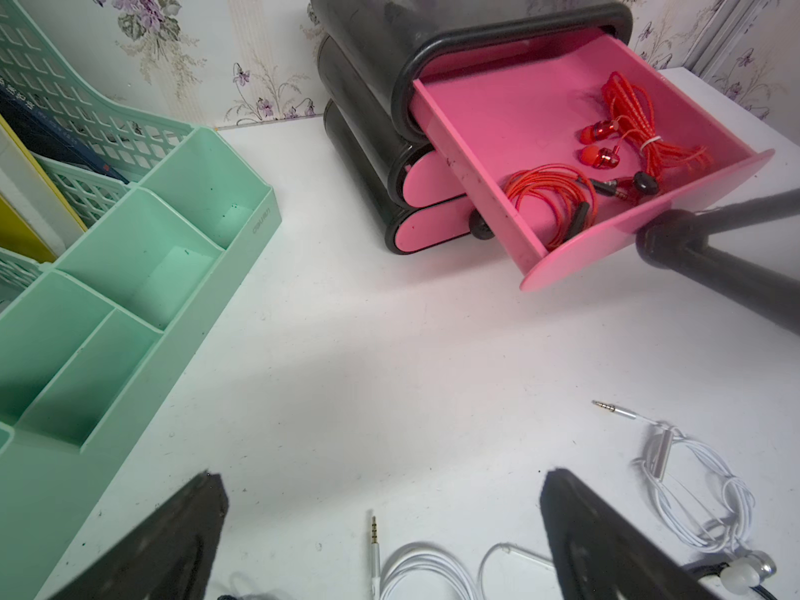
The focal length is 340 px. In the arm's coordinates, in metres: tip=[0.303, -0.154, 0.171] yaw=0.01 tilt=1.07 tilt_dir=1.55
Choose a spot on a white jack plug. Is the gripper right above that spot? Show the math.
White jack plug: at (373, 535)
Where the gripper would land: (373, 519)
Offset right in the picture ≈ 0.001 m
Offset up in the picture ≈ -0.009 m
Picture right, in the arm's axes = (cos(yaw), sin(yaw)) = (cos(0.01), sin(0.01)) = (1.000, 0.010)
Picture up, in the arm's axes = (-sin(yaw), cos(yaw)) = (-0.010, 1.000)
Move = offset right · picture right + offset up · picture up = 0.001 · (1.000, 0.010) + (-0.009) · (-0.010, 1.000) = (0.001, -0.009) m
Goal = tip + move = (0.303, -0.154) + (0.001, -0.009) = (0.304, -0.163) m
Length of the move = √(0.001² + (-0.009)²) = 0.009 m
Lined up (within 0.02 m)? 0.009 < 0.02, so yes
